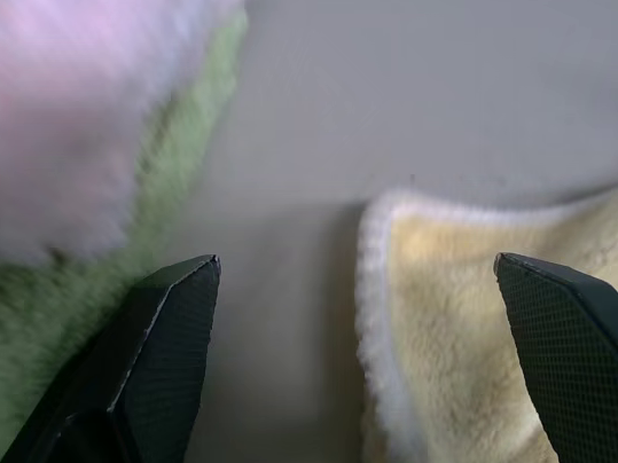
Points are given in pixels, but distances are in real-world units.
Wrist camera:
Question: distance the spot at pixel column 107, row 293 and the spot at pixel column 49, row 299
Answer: 9 mm.

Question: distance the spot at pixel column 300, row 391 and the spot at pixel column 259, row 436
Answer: 13 mm.

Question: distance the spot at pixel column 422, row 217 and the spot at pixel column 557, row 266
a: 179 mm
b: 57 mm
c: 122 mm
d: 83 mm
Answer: b

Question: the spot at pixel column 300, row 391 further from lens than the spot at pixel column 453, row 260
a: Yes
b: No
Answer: b

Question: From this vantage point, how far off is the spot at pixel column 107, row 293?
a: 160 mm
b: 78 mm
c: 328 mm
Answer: b

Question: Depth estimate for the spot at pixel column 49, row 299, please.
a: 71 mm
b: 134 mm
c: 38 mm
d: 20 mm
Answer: a

